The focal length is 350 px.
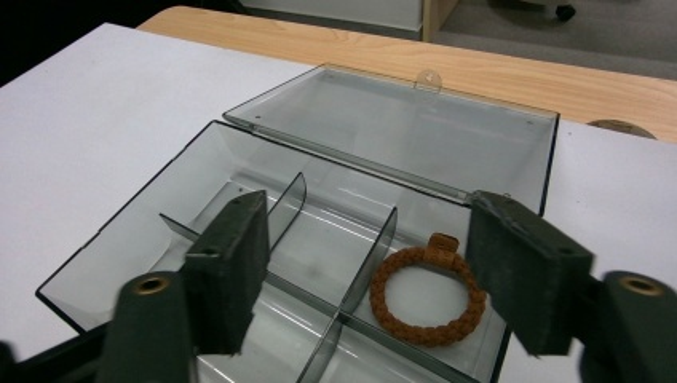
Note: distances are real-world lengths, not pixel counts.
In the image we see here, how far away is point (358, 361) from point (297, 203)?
0.093 meters

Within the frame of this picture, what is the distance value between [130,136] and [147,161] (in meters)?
0.042

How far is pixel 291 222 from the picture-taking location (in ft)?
0.684

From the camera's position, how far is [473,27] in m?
1.469

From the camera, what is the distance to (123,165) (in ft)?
0.871

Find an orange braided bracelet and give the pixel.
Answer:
(427,291)

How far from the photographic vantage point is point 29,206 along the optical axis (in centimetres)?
25.2

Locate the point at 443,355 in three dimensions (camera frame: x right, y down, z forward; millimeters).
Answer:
(46, 72, 152)

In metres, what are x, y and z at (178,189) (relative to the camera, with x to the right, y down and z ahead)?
(-0.093, -0.001, 0.202)

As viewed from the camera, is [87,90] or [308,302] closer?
[308,302]

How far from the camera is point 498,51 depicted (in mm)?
1345

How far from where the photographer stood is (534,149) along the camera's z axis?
0.700 ft

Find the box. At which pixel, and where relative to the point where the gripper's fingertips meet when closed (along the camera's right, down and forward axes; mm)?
[200, 184], offset (-94, -11, 103)

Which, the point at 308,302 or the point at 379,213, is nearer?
the point at 308,302

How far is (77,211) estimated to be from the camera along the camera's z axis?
0.242 metres

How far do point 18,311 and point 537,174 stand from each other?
30.3cm

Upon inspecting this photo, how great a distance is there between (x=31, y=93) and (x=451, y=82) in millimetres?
417

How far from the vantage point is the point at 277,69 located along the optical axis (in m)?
0.318
